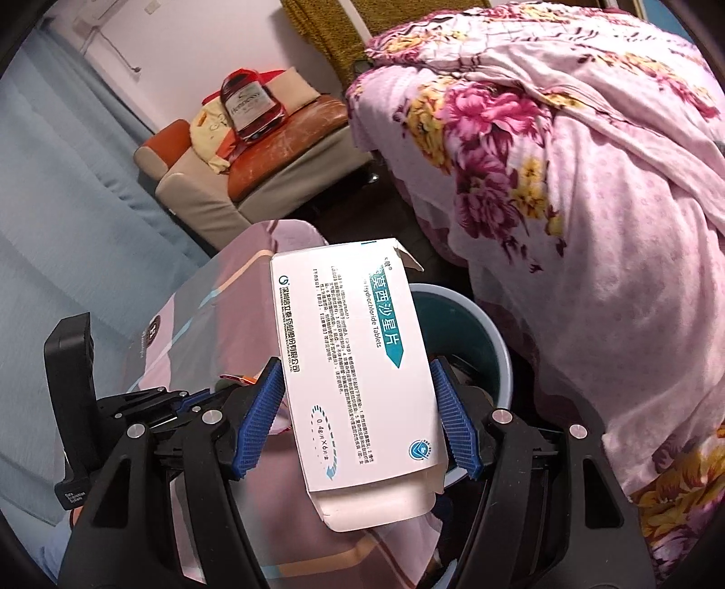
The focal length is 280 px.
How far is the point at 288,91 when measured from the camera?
3.771ft

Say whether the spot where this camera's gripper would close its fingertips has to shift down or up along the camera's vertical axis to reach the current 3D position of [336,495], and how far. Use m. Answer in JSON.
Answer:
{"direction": "down", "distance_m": 0.048}

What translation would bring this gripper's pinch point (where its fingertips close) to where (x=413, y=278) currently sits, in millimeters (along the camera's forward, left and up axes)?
(812, -187, 85)

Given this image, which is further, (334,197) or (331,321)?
(334,197)

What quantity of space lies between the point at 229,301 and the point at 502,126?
1.393ft

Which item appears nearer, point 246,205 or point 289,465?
point 289,465

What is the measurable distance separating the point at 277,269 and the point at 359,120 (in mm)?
576

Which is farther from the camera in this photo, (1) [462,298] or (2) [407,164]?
(2) [407,164]

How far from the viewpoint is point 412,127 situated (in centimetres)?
34.4

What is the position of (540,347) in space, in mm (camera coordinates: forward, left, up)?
(266, -210, -63)

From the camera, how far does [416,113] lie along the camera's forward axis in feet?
1.064

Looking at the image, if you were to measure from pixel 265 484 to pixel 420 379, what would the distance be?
215 millimetres

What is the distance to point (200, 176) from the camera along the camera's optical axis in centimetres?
105.4

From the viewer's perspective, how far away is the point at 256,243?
45.8 cm

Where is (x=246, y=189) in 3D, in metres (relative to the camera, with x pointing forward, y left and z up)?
(1.078, 0.479, 0.444)

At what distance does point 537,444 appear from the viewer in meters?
0.064

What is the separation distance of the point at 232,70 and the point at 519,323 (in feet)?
6.165

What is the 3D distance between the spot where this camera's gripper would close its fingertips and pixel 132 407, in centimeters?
19.6

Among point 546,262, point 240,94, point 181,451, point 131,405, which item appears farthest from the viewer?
point 240,94

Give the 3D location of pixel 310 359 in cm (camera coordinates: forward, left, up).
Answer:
(11.2, 2.0, -2.7)

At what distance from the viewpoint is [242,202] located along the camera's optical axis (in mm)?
1110

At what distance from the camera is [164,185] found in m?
0.918

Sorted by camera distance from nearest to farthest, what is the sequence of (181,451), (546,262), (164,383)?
(181,451) → (546,262) → (164,383)

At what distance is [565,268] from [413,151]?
0.302 meters

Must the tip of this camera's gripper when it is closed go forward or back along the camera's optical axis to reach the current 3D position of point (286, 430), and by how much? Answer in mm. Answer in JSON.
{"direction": "forward", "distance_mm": 109}

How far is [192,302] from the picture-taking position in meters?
0.467

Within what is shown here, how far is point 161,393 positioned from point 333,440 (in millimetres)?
181
